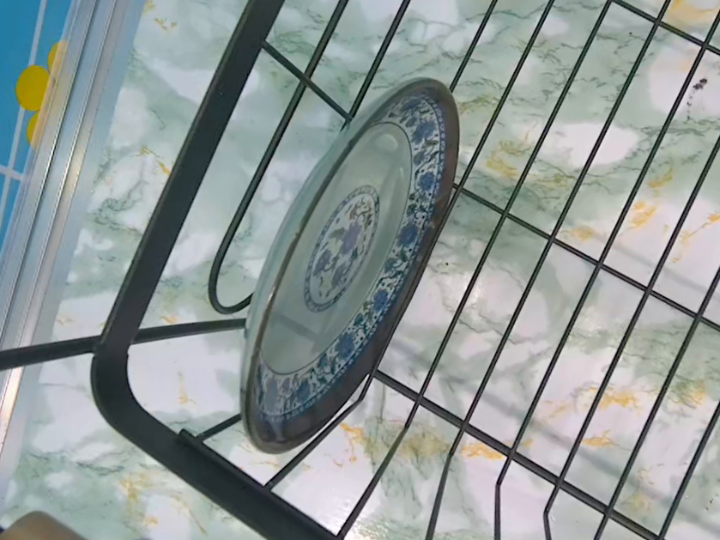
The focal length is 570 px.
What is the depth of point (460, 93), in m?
0.32
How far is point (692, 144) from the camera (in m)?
0.30
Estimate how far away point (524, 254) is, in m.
0.31
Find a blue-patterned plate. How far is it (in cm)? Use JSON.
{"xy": [347, 257], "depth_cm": 25.0}
